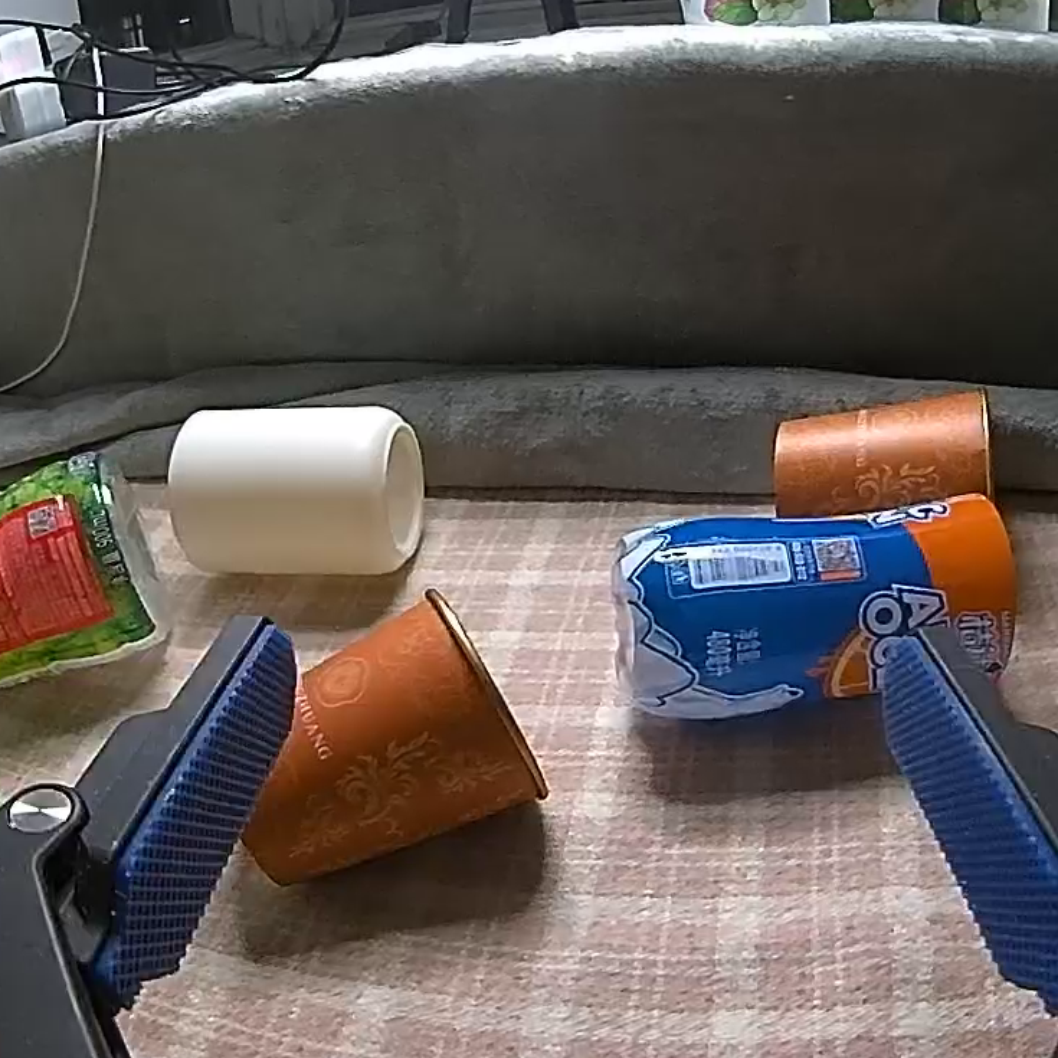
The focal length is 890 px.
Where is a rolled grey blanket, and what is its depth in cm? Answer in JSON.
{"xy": [579, 209], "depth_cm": 40.5}
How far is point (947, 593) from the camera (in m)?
0.251
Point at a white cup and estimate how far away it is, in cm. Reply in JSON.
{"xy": [298, 490], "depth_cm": 34.4}
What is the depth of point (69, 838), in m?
0.066
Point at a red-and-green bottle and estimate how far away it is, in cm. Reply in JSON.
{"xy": [39, 590], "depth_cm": 28.4}
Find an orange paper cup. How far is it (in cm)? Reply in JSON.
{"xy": [399, 742], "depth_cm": 22.2}
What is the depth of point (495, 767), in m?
0.228
